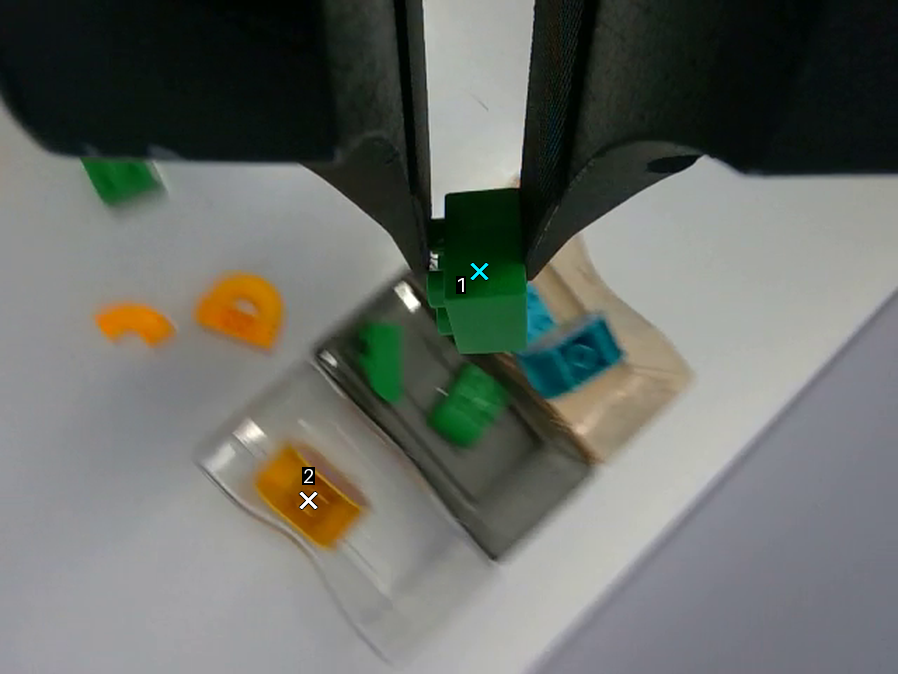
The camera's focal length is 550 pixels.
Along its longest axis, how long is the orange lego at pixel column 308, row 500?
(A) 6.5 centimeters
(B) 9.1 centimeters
A
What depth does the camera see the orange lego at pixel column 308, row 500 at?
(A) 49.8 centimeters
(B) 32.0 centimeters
B
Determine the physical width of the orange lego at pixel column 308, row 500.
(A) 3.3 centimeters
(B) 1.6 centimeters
A
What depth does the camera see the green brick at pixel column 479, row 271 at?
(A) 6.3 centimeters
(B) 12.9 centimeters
B
